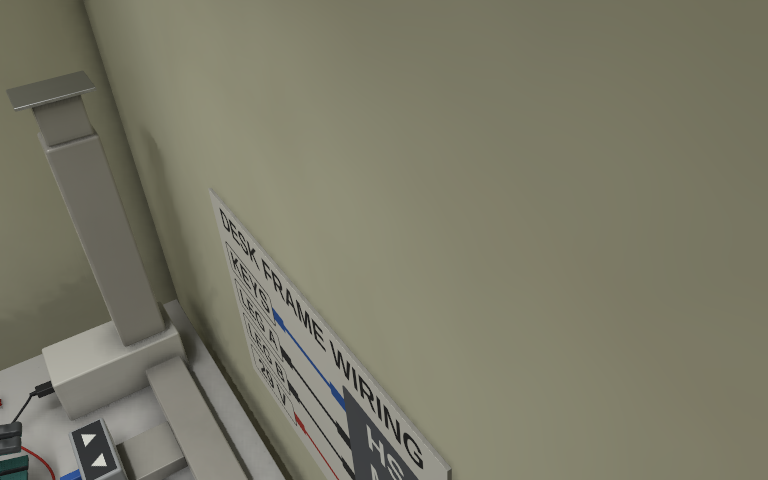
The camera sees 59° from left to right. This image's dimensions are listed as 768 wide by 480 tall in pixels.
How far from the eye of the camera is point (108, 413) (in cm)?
108.6

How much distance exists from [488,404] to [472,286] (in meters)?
0.077

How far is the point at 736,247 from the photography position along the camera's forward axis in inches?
7.91

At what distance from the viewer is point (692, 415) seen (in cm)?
24.3

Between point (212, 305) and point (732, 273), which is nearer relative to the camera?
point (732, 273)

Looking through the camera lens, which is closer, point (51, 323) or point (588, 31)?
point (588, 31)

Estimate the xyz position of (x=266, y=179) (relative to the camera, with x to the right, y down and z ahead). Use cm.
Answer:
(-10.2, -5.2, 58.4)

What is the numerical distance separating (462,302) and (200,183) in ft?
1.791

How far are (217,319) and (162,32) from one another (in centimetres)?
52.4

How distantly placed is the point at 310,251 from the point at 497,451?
0.234m

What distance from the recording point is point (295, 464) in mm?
972

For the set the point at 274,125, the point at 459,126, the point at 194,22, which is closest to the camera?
the point at 459,126

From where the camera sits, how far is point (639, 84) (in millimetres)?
210

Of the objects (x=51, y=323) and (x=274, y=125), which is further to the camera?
(x=51, y=323)

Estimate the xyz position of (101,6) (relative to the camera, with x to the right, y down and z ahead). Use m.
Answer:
(-0.405, -0.334, 0.964)

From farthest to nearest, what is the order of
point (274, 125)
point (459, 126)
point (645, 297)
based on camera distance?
1. point (274, 125)
2. point (459, 126)
3. point (645, 297)

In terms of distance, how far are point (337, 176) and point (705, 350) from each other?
271 millimetres

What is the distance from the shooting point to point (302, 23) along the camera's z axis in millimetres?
405

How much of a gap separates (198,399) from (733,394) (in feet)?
3.079

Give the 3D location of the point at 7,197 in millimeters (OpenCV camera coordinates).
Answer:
(-654, -74, 1169)

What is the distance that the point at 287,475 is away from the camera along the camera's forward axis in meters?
1.070

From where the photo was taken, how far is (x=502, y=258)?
1.022 ft

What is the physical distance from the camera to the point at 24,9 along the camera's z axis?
3.439 feet
